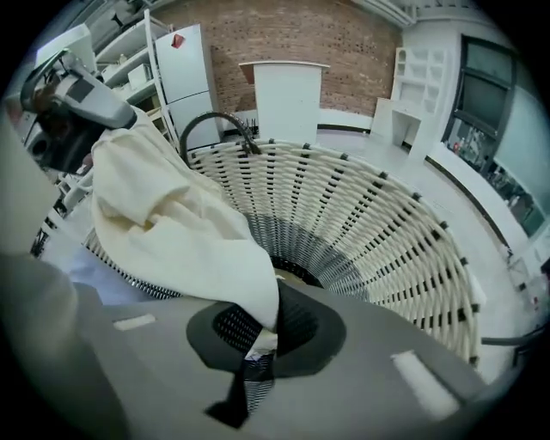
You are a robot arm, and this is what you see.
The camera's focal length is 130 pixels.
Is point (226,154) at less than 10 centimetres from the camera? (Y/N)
N

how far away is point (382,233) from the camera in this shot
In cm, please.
Estimated at 14.1 centimetres.

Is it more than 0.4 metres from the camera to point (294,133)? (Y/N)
Y

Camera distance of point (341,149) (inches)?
That's 49.8 inches.

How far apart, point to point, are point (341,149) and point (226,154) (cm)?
Close to 151.6 centimetres.

